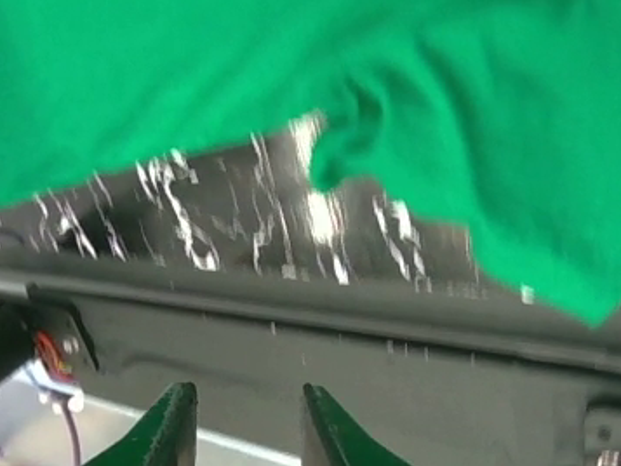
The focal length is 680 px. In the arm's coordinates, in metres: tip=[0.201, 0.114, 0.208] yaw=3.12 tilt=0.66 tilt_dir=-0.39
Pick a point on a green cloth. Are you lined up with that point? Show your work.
Green cloth: at (543, 56)
Where the gripper would land if lowered straight down: (529, 117)
Error right in the picture ≈ -0.001 m
Error up in the picture ≈ 0.024 m
Picture right, in the arm's axes = (cos(yaw), sin(yaw)) = (cos(3.12), sin(3.12)) = (-1.000, 0.022)
Picture up, in the arm's axes = (-sin(yaw), cos(yaw)) = (-0.022, -1.000)
Move = error right × picture right + error up × picture up = -0.001 × (-1.000, 0.022) + 0.024 × (-0.022, -1.000) = (0.000, -0.024) m
New position = tip + move = (0.201, 0.114) + (0.000, -0.024) = (0.201, 0.090) m
Distance to move = √(0.000² + (-0.024)²) = 0.024 m
Lined up (within 0.02 m)? 0.024 ≥ 0.02, so no
